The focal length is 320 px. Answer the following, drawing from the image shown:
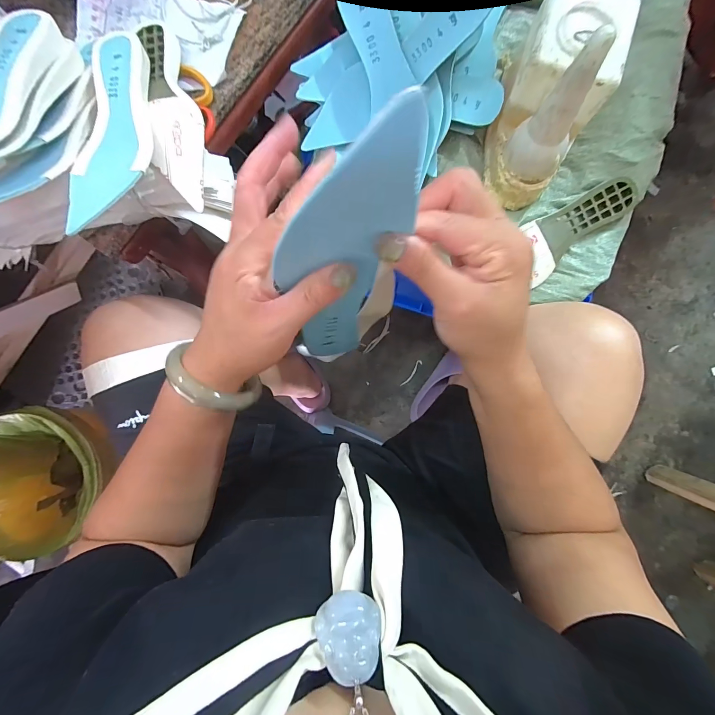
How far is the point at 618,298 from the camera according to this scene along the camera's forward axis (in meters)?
0.867

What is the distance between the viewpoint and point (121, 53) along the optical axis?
1.162 ft

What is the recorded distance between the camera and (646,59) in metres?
0.444

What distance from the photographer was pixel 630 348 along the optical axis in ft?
1.109

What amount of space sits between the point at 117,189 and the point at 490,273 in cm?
35.1

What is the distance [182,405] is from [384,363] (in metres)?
0.671

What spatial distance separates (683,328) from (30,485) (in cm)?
162.3

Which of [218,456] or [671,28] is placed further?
[671,28]

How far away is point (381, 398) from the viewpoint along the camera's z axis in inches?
34.38

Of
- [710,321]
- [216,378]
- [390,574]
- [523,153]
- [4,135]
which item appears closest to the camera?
[390,574]

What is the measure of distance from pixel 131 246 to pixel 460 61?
1.661 feet

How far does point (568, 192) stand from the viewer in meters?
0.465

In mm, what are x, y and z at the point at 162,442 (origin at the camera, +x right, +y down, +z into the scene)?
(-149, 65, 248)

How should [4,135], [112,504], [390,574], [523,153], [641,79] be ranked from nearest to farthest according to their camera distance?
[390,574] < [112,504] < [4,135] < [523,153] < [641,79]

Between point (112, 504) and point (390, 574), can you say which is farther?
point (112, 504)

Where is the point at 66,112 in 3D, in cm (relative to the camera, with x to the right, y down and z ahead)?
(-31.4, -26.3, 35.0)

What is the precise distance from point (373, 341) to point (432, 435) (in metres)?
0.468

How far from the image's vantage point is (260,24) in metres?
0.412

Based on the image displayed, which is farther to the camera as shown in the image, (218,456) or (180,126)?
(180,126)

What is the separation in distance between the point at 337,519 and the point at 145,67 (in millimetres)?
499

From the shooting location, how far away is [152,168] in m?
0.345

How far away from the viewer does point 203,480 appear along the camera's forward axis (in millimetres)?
287

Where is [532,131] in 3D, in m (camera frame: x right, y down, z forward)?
(0.203, -0.261, 0.376)
